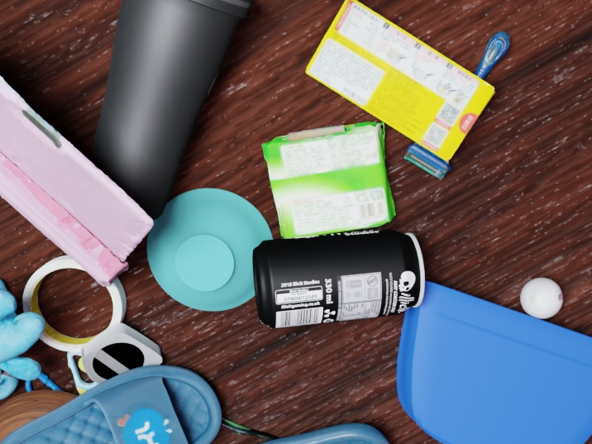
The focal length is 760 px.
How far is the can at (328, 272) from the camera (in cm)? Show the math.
Endpoints: (254, 285), (424, 269)
Physical size ≈ 15.6 cm
Apparent size = √((424 - 254)² + (285 - 269)²) = 171 px
Depth = focal length × physical size / apparent size = 760 × 15.6 / 171 = 69.3 cm
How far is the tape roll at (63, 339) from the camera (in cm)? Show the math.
Endpoints: (41, 339), (119, 279)
Physical size ≈ 9.5 cm
Apparent size = √((119 - 41)² + (339 - 279)²) = 98 px
Depth = focal length × physical size / apparent size = 760 × 9.5 / 98 = 73.7 cm
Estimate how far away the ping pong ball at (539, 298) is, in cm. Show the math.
Endpoints: (519, 298), (563, 298)
Physical size ≈ 4.3 cm
Apparent size = 563 - 519 = 44 px
Depth = focal length × physical size / apparent size = 760 × 4.3 / 44 = 74.3 cm
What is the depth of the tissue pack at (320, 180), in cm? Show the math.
Endpoints: (271, 188), (387, 173)
Physical size ≈ 10.8 cm
Apparent size = √((387 - 271)² + (188 - 173)²) = 117 px
Depth = focal length × physical size / apparent size = 760 × 10.8 / 117 = 70.2 cm
